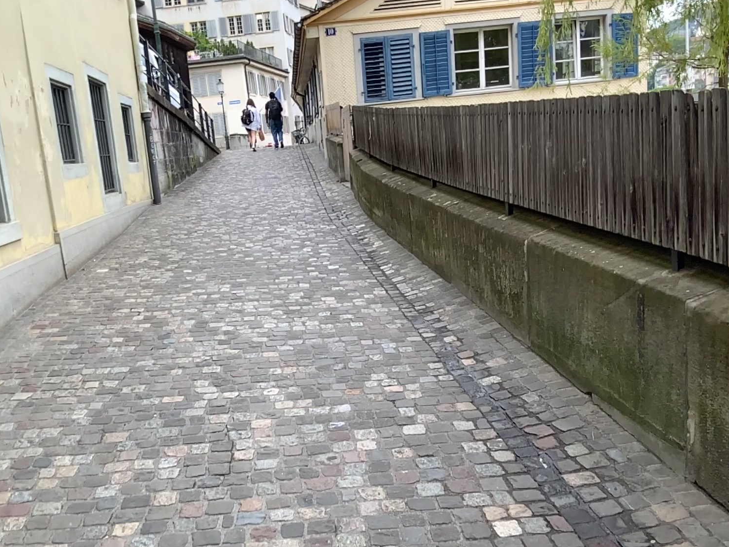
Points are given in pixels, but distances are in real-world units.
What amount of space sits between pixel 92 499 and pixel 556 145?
8.84ft

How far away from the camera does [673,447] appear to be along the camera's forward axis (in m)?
2.94

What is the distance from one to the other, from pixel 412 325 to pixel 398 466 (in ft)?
6.15

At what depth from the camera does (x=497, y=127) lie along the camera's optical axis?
477 centimetres

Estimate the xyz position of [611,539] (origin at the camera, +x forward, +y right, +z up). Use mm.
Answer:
(2526, 792, -856)

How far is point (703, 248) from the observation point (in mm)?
2802

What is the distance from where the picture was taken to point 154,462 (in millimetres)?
3167

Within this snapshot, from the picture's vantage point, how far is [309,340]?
15.4 feet

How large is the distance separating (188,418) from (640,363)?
199 centimetres

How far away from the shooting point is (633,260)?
10.6 feet

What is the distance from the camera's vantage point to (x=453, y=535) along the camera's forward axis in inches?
102

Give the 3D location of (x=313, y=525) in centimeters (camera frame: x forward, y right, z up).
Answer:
(267, -18, -87)

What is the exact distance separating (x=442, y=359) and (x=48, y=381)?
84.0 inches

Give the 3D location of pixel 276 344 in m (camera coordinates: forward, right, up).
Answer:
(4.66, -0.53, -0.43)

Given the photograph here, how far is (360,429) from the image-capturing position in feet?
11.3

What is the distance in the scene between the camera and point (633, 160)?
10.5 feet

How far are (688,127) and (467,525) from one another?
5.16 ft

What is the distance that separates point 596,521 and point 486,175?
2.83 meters
